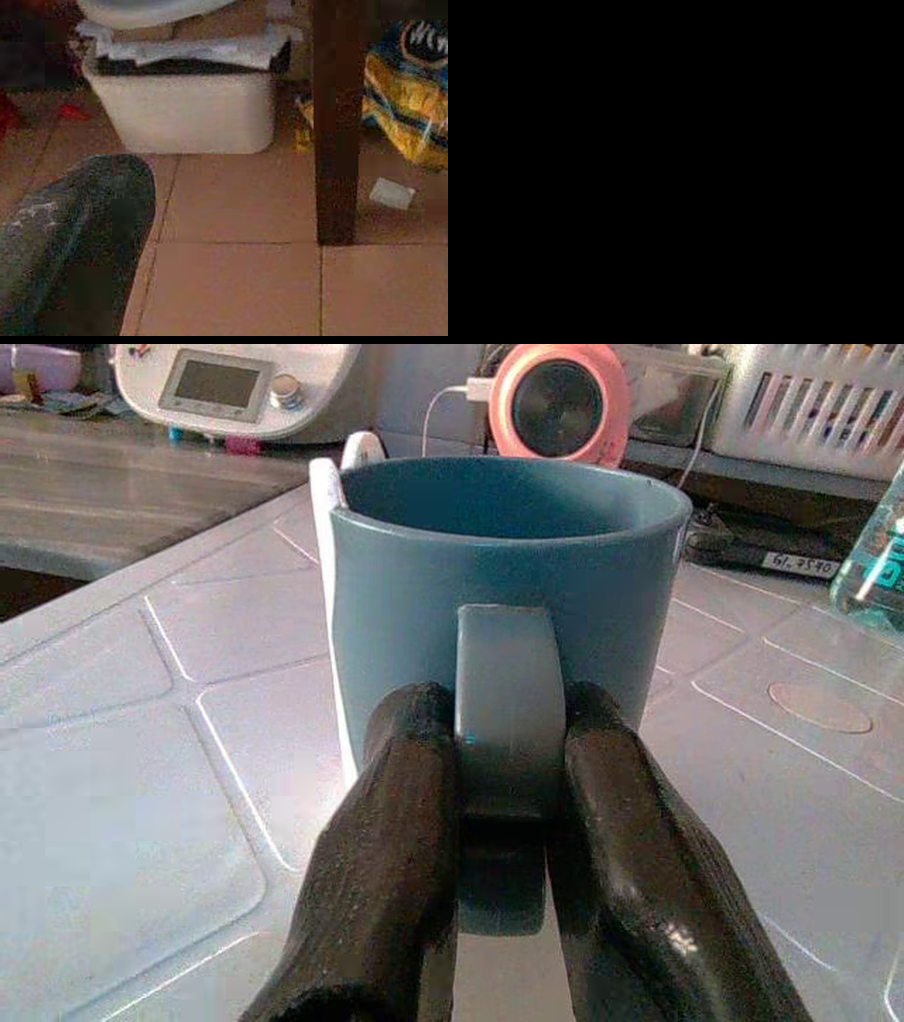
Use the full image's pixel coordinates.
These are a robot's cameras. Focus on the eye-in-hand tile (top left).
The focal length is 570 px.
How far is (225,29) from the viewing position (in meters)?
0.884

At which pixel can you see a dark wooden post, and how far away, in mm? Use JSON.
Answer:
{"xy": [334, 28], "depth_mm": 596}

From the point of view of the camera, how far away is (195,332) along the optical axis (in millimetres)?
826

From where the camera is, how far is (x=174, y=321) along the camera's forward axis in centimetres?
84.1

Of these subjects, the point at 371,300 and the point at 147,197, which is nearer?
the point at 147,197

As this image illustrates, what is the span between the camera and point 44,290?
66 mm

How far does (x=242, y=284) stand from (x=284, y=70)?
0.332m

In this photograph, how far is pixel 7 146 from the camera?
110.9 cm

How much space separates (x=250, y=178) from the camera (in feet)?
3.150

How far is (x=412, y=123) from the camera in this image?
85.9 centimetres

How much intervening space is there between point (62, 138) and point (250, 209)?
40.4cm

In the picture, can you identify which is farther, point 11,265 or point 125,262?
point 125,262

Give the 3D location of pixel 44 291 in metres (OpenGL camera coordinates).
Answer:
(-0.020, -0.014, -0.066)

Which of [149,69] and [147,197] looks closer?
[147,197]

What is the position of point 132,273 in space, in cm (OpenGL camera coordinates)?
(-1.4, -1.7, -9.3)

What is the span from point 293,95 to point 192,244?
335 mm

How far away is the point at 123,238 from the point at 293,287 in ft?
2.563

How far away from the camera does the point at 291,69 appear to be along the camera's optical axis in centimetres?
94.7
